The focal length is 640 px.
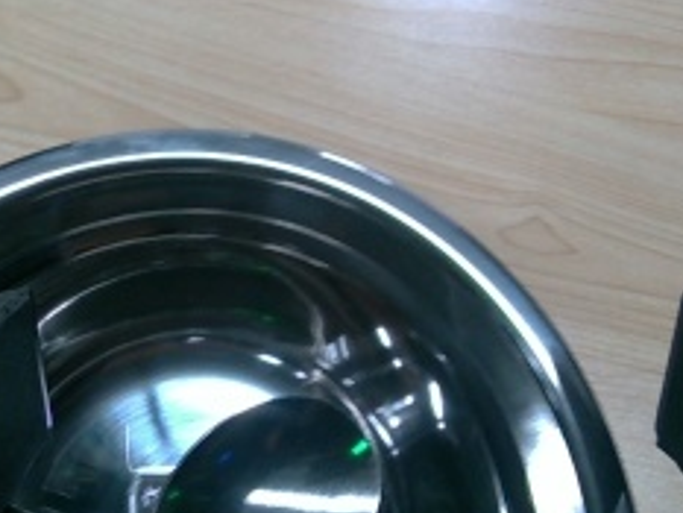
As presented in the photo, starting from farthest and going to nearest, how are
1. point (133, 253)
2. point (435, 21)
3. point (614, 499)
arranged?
1. point (435, 21)
2. point (133, 253)
3. point (614, 499)

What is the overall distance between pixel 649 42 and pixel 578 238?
0.083 m

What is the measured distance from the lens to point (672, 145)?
0.202 metres

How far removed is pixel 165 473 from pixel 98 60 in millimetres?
117

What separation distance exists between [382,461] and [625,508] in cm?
4.7

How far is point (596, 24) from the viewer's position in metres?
0.217

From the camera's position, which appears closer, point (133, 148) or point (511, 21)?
point (133, 148)

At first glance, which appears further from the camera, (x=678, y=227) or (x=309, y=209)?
(x=678, y=227)

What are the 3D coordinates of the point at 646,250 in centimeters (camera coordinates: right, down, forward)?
(8.4, -0.1, 18.4)

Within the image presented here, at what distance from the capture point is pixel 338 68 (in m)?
0.191

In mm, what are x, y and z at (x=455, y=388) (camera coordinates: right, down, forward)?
(21, 25, 121)

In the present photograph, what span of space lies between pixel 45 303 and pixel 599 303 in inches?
5.41

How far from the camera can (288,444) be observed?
0.416 ft

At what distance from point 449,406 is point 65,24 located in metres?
0.150

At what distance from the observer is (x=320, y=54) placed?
192 millimetres

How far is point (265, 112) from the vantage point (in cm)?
18.0

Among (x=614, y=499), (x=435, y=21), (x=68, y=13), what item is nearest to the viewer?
(x=614, y=499)

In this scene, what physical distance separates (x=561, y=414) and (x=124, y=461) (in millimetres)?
84

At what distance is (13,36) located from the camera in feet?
0.574

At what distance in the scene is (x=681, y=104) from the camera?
0.210m

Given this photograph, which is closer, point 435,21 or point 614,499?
point 614,499

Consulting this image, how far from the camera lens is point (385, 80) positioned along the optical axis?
0.631 feet

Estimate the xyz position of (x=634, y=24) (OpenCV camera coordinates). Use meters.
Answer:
(0.096, -0.077, 0.220)
